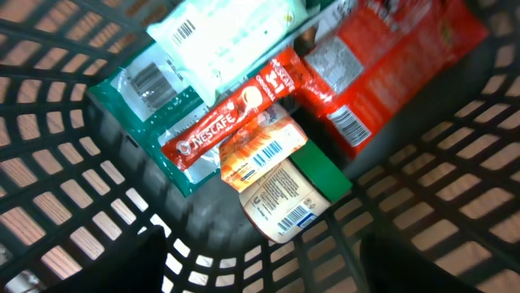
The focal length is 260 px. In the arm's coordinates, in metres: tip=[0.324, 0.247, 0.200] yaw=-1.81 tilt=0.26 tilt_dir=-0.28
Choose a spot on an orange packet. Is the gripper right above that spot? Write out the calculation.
Orange packet: at (271, 137)
Spot straight below the gripper: (258, 160)
Error right in the picture ≈ 0.011 m
Error up in the picture ≈ 0.019 m
Picture right, in the arm's axes = (cos(yaw), sin(yaw)) = (cos(-1.81), sin(-1.81)) = (-0.237, -0.972)
Picture up, in the arm's axes = (-sin(yaw), cos(yaw)) = (0.972, -0.237)
Move = error right × picture right + error up × picture up = 0.011 × (-0.237, -0.972) + 0.019 × (0.972, -0.237) = (0.016, -0.015) m
Target = tip + move = (0.324, 0.247) + (0.016, -0.015) = (0.340, 0.232) m
Length of the move = √(0.016² + (-0.015)²) = 0.022 m
Lined up (within 0.02 m)? 0.022 ≥ 0.02, so no
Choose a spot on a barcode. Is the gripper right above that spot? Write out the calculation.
Barcode: at (353, 129)
Spot straight below the gripper: (258, 160)
Error right in the picture ≈ 0.085 m
Error up in the picture ≈ 0.021 m
Picture right, in the arm's axes = (cos(yaw), sin(yaw)) = (cos(-1.81), sin(-1.81)) = (-0.237, -0.972)
Picture up, in the arm's axes = (-sin(yaw), cos(yaw)) = (0.972, -0.237)
Move = error right × picture right + error up × picture up = 0.085 × (-0.237, -0.972) + 0.021 × (0.972, -0.237) = (0.000, -0.088) m
Target = tip + move = (0.324, 0.247) + (0.000, -0.088) = (0.324, 0.159) m
Length of the move = √(0.000² + (-0.088)²) = 0.088 m
Lined up (within 0.02 m)? 0.088 ≥ 0.02, so no
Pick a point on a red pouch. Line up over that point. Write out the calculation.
Red pouch: at (284, 74)
Spot straight below the gripper: (258, 160)
Error right in the picture ≈ 0.021 m
Error up in the picture ≈ 0.068 m
Picture right, in the arm's axes = (cos(yaw), sin(yaw)) = (cos(-1.81), sin(-1.81)) = (-0.237, -0.972)
Picture up, in the arm's axes = (-sin(yaw), cos(yaw)) = (0.972, -0.237)
Move = error right × picture right + error up × picture up = 0.021 × (-0.237, -0.972) + 0.068 × (0.972, -0.237) = (0.061, -0.037) m
Target = tip + move = (0.324, 0.247) + (0.061, -0.037) = (0.385, 0.210) m
Length of the move = √(0.061² + (-0.037)²) = 0.071 m
Lined up to begin with (within 0.02 m)? 0.071 ≥ 0.02, so no
